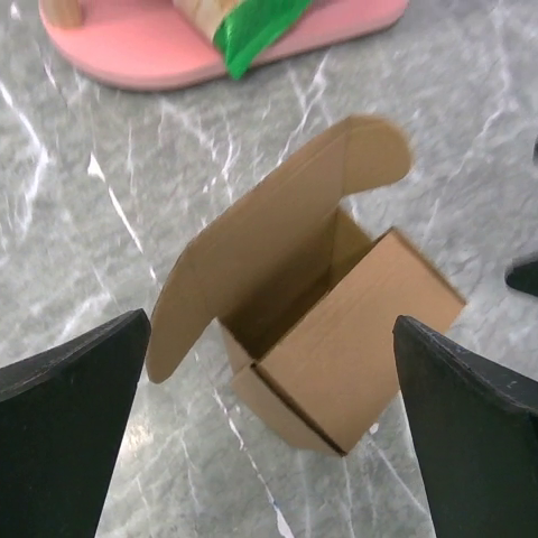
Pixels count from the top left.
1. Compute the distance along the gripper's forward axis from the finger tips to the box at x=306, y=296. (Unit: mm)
Around 104 mm to go.
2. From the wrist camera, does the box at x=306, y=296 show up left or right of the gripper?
It's right for the box at x=306, y=296.
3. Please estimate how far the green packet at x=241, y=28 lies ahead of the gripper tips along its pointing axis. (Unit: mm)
Approx. 305 mm.
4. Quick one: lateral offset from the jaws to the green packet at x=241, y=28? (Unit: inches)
Roughly 1.4 in to the left.
